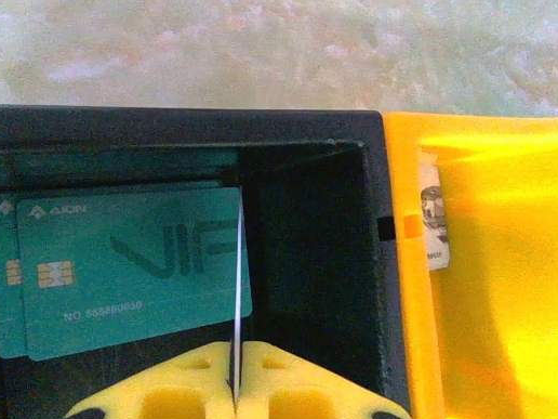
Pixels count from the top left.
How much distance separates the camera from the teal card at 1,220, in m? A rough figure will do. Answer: Maybe 0.14 m.
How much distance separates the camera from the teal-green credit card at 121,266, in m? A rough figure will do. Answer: Maybe 0.16 m.
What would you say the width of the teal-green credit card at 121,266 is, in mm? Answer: It's about 54 mm across.
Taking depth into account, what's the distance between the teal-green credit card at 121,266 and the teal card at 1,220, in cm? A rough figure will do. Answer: 4 cm
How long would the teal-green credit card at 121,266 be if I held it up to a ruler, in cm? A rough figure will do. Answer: I'd guess 8 cm.
